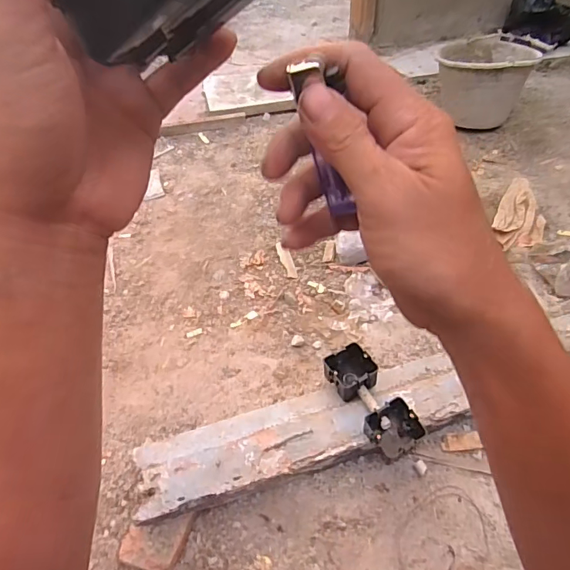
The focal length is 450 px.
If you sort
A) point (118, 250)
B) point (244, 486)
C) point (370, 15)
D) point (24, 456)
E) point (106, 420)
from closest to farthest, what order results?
point (24, 456)
point (244, 486)
point (106, 420)
point (118, 250)
point (370, 15)

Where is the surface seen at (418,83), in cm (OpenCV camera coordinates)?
(48.1, -72.8, 159.6)

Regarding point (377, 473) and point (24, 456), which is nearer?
point (24, 456)

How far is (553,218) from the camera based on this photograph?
108.7 centimetres

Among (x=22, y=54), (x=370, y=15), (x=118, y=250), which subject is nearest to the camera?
(x=22, y=54)

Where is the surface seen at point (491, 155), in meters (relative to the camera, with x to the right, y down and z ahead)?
(0.605, -0.379, 1.298)

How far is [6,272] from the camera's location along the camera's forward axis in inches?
7.42

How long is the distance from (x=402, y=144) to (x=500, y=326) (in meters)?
0.09

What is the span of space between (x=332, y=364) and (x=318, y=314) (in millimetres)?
219

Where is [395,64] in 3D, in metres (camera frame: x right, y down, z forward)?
(0.423, -0.838, 1.686)

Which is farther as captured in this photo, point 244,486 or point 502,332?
point 244,486

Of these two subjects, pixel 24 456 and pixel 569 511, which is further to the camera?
pixel 24 456

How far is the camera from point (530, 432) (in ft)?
0.65

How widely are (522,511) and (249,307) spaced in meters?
0.77

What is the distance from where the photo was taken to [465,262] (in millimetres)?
182

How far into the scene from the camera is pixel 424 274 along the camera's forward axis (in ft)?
0.61

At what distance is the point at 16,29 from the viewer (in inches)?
5.92

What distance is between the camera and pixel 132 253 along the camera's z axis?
1125mm

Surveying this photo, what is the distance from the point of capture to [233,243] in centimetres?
110.6

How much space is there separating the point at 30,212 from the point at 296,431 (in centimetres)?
58.3

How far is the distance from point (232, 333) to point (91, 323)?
68.7 centimetres

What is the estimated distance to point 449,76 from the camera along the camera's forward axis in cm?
131.8

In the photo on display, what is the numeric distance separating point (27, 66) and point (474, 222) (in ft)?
0.57
